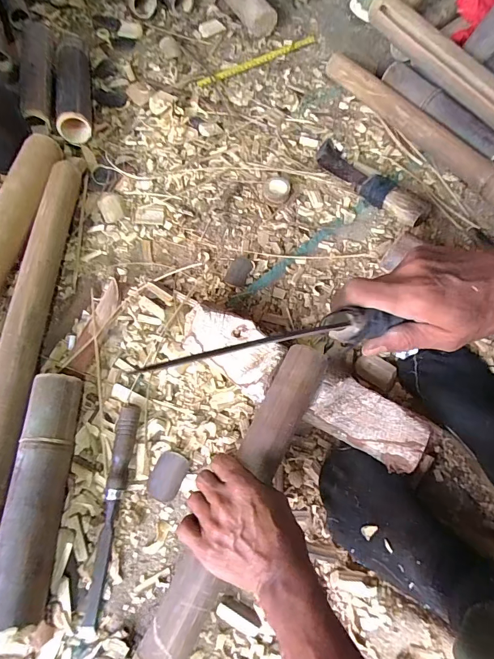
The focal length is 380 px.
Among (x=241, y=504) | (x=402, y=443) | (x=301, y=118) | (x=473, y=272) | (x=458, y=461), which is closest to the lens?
(x=473, y=272)

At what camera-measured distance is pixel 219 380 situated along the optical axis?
52.1 cm

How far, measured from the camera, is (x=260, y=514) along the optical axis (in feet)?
1.19

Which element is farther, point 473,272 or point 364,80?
point 364,80

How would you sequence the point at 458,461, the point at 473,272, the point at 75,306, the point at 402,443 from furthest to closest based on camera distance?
the point at 75,306
the point at 458,461
the point at 402,443
the point at 473,272

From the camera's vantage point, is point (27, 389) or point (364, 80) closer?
point (27, 389)

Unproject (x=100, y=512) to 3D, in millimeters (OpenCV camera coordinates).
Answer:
(-176, 220, 451)

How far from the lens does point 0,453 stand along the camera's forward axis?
438mm

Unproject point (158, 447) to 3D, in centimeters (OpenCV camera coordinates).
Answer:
(-11.4, 15.1, 48.3)

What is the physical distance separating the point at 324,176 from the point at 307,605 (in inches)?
24.16

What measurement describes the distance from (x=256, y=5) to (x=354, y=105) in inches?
11.19

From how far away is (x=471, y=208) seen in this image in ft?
2.14

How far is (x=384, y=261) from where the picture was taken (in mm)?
559

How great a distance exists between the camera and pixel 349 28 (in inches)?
32.18

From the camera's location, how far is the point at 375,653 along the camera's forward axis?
40.4 centimetres

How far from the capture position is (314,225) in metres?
0.63

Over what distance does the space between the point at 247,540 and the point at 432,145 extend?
0.69 meters

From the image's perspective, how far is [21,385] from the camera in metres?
0.47

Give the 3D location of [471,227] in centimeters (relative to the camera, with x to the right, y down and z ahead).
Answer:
(37.4, -17.0, 62.7)

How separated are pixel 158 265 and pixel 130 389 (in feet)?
0.67

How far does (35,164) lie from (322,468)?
62.0 centimetres

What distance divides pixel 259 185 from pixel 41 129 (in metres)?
0.43
